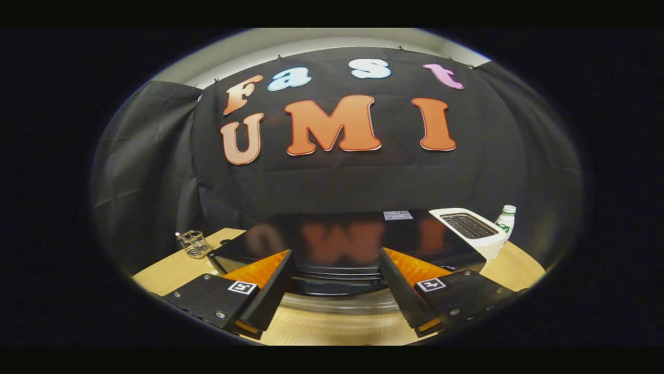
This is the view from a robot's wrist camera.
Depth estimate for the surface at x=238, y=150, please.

Approx. 29.5 inches

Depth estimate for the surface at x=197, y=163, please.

Approx. 31.5 inches

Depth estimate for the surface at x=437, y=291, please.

Approx. 2.6 inches

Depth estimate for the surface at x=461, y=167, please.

Approx. 23.3 inches

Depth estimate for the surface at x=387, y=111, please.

Approx. 23.5 inches

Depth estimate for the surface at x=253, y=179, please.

Approx. 30.2 inches

